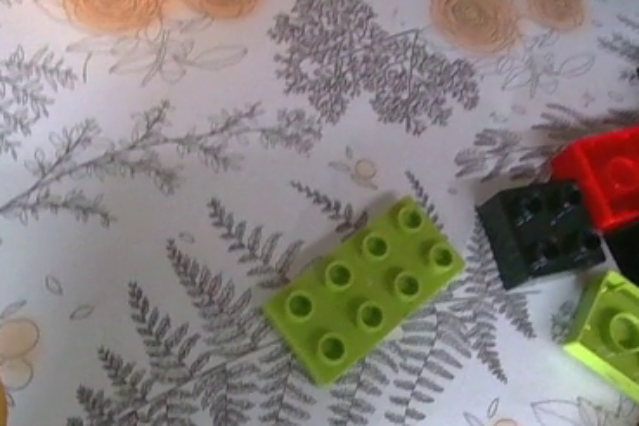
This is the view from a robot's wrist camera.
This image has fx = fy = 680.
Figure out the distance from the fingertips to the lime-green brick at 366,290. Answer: About 0.123 metres from the lime-green brick at 366,290.
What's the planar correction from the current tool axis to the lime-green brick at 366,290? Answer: Move the gripper 0.011 metres right and 0.067 metres down.
